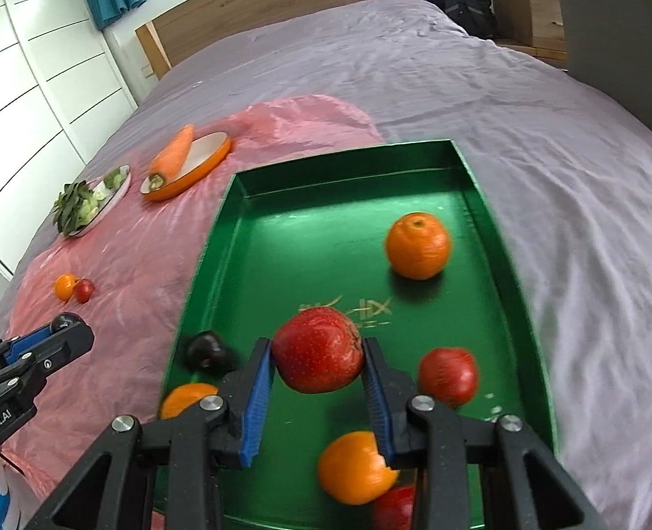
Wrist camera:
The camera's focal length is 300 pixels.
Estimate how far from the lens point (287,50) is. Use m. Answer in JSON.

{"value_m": 0.859}

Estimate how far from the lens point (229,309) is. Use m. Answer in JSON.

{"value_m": 0.219}

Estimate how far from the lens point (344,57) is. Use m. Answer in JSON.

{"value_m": 0.654}

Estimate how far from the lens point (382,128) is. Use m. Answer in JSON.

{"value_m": 0.341}

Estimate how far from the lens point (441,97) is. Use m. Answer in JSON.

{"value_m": 0.379}

